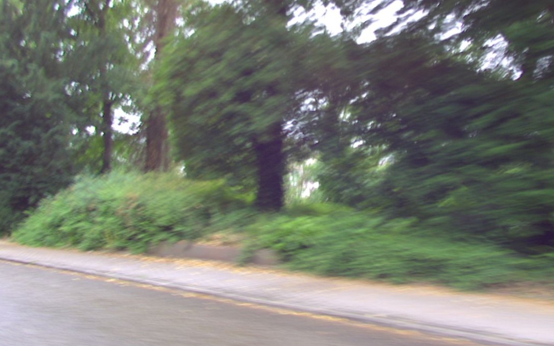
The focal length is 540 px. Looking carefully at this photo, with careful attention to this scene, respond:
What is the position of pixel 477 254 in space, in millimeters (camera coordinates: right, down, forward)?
(3109, 1215, 8020)

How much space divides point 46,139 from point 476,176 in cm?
1691

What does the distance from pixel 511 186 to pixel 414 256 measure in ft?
6.30

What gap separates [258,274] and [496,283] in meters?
4.67

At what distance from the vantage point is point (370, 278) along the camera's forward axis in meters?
9.14

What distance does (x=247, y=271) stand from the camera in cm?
1135

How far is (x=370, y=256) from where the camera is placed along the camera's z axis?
9183mm

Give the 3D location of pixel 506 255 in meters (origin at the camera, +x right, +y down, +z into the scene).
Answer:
(3.50, 1.22, 7.86)

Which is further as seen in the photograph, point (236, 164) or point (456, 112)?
point (236, 164)

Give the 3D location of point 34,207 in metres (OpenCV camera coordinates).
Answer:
(-10.12, 1.43, 23.28)

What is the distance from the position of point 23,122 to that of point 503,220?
1904cm

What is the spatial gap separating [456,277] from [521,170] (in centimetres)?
227

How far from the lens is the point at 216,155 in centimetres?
1293

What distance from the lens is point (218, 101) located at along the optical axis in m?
12.0

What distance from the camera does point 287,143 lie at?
13425 millimetres

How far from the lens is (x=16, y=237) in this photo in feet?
67.3

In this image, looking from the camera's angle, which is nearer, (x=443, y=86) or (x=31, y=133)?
(x=443, y=86)

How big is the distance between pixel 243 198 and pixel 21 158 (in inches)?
424

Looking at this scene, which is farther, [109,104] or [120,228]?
[109,104]

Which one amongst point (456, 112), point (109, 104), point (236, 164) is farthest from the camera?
point (109, 104)

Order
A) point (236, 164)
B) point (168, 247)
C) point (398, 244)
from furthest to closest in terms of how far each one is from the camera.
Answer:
point (236, 164) → point (168, 247) → point (398, 244)

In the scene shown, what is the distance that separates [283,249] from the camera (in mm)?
10775

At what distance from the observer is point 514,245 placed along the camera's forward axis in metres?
8.16
